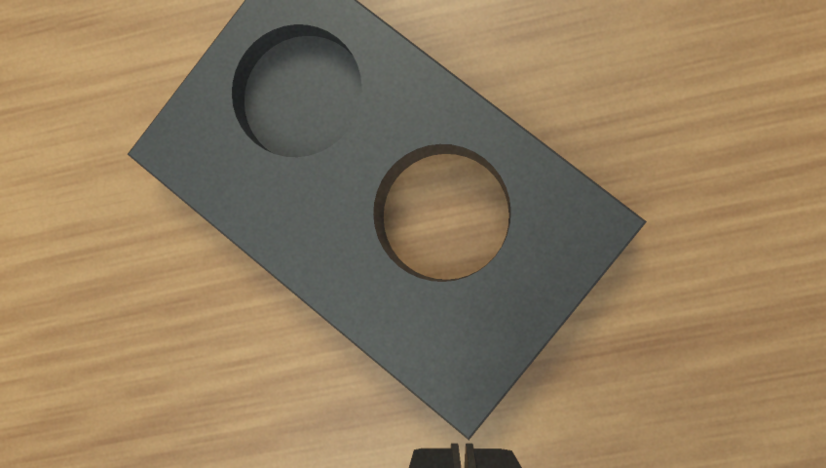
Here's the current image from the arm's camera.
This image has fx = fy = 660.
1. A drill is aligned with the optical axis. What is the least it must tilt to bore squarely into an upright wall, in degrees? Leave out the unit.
83
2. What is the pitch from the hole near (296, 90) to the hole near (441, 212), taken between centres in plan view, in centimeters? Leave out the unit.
4
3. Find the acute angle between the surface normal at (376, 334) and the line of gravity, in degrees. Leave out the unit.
0
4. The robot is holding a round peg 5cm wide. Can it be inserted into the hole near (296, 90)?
no
